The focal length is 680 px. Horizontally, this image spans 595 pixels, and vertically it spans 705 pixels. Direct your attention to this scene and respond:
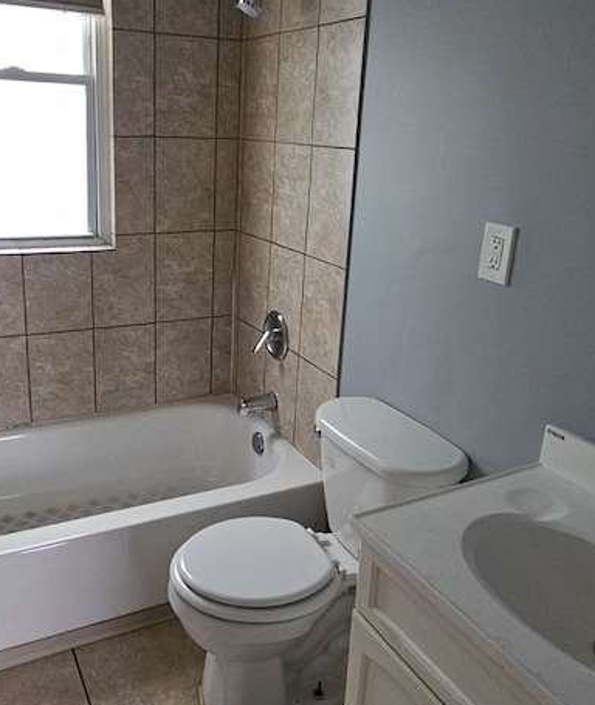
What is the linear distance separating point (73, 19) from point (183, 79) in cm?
42

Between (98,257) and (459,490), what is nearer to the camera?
(459,490)

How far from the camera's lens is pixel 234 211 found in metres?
2.63

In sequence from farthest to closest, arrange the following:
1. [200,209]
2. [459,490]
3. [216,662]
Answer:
[200,209]
[216,662]
[459,490]

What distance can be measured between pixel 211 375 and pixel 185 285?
408mm

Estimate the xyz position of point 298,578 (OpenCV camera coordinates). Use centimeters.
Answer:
(0, 53, 160)

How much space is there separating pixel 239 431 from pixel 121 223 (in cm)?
92

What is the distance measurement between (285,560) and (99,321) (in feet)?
4.12

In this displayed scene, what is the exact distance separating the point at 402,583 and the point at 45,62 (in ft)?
6.70

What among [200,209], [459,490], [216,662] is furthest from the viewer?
[200,209]

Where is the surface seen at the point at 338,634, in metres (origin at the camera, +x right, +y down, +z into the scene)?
(0.10, 0.75, 1.83)

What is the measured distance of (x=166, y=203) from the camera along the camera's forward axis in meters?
2.48

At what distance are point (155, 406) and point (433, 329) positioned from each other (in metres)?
1.35

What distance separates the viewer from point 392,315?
1.88 meters

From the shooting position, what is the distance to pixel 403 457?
64.7 inches

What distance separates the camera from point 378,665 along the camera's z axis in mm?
1230

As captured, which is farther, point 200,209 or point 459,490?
point 200,209

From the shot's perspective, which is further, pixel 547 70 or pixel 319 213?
pixel 319 213

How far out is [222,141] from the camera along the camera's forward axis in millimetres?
2523

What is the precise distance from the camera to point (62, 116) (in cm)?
233

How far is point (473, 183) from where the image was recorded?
62.0 inches

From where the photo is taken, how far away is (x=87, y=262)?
2.40 metres

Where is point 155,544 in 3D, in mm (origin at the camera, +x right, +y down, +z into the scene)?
(-424, 570, 1991)
